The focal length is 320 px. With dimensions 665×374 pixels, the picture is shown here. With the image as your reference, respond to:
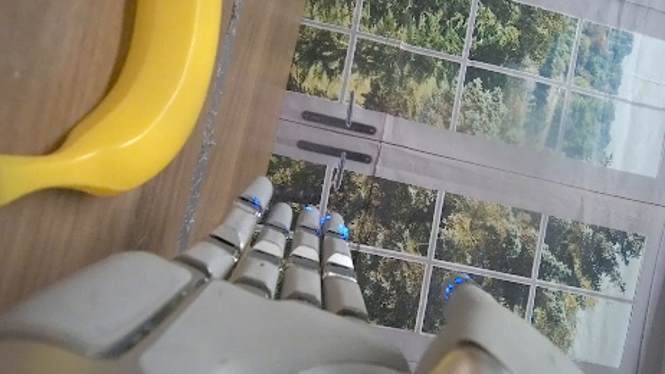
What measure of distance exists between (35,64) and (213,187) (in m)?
0.193

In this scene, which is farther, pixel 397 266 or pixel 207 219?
pixel 397 266

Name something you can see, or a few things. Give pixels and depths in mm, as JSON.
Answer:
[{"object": "yellow toy banana", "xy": [127, 92], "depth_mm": 151}]

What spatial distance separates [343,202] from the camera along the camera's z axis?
536 mm

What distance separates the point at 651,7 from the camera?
0.578 meters

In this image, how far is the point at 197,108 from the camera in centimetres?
17.5

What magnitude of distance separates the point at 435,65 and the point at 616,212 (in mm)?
409

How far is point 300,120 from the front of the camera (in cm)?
54.7

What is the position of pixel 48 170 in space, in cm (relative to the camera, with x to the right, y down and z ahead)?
(-9.4, -0.4, 11.6)

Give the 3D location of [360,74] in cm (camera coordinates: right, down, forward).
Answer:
(5.0, -17.2, 56.1)

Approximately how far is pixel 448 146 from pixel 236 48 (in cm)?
37.8

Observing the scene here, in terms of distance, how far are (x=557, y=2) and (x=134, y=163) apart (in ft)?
2.332

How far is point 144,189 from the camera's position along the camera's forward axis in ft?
0.660

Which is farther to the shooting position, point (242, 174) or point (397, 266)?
point (397, 266)

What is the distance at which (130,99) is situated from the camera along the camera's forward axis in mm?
149

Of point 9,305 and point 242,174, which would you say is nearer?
point 9,305

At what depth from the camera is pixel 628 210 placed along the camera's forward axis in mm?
545

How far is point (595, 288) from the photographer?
1.749 feet
